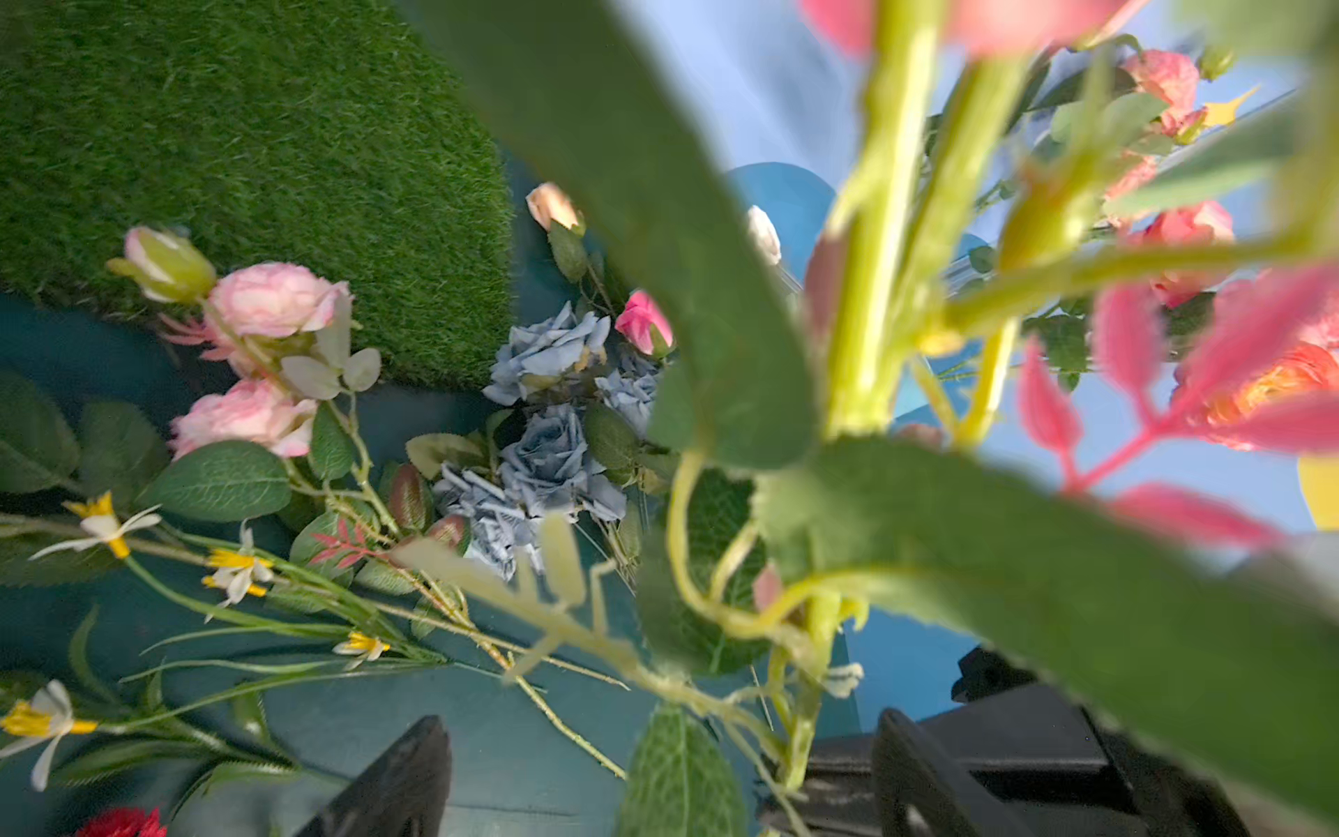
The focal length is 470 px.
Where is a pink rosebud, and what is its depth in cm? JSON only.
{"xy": [253, 413], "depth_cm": 22.3}
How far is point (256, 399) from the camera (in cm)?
22.8
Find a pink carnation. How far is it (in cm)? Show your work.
Position in the image: (272, 300)
Edge pixels: (278, 263), (278, 337)
Size in the image = 337 − 263 = 74 px
True size ≈ 3.6 cm
Distance from the camera = focal length × true size / size in the image = 470 × 3.6 / 74 = 22.9 cm
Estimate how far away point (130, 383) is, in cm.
23.0
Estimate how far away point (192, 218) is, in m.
0.26
